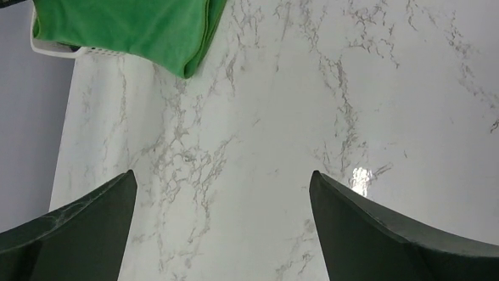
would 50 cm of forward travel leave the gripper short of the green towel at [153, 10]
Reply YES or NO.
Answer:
NO
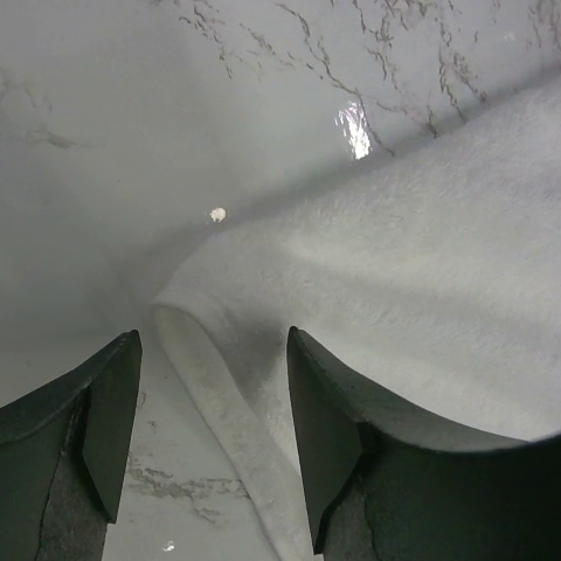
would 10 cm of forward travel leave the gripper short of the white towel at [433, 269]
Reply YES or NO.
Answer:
NO
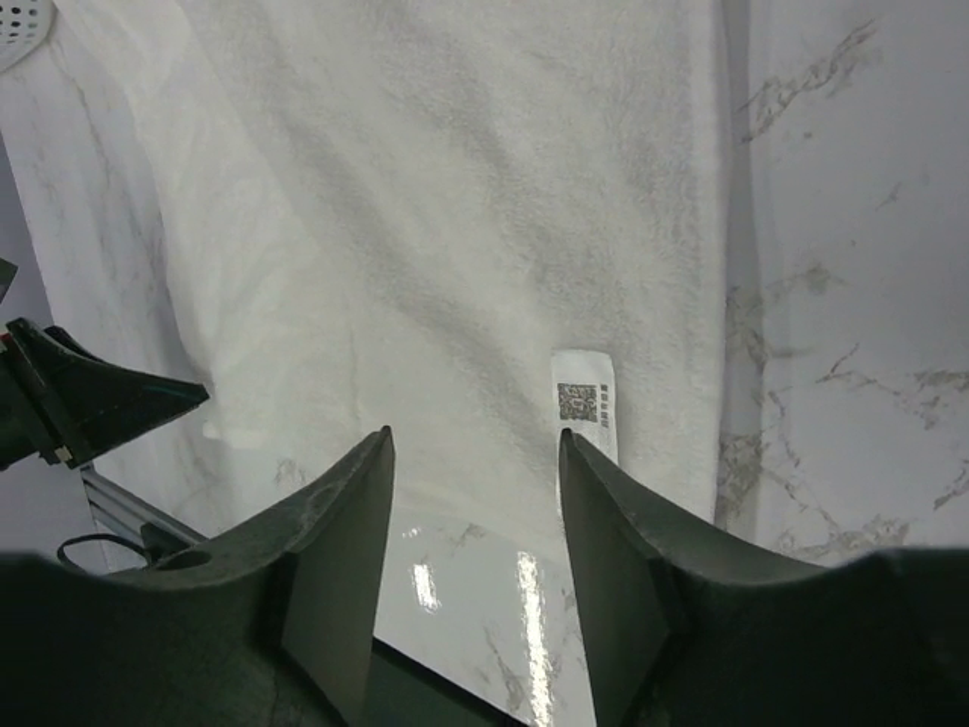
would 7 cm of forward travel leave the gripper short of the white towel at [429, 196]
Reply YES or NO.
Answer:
YES
